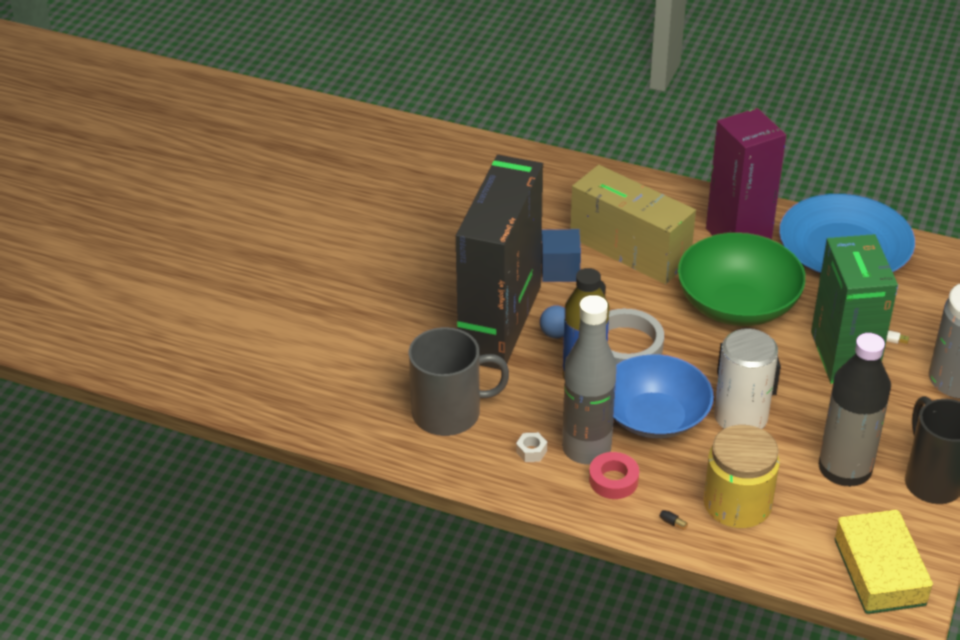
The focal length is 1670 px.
Estimate the real-world distance between the bottle at pixel (855, 415) and the nut at pixel (528, 452). Report lengths in metres. Just the number.
0.4
What's the camera's distance to the nut at pixel (528, 452) in metres? Just the number.
2.0
Compared with point (496, 603), is point (571, 408) closer to the camera? (Y/N)
Y
